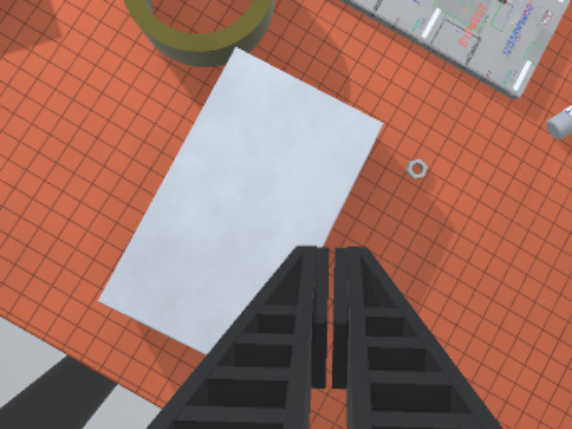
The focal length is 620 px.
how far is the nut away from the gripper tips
34.2 centimetres
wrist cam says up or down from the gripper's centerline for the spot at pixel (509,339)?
down
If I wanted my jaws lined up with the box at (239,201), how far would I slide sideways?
left: 6.1 centimetres
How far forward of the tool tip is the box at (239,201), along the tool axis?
25.8 centimetres
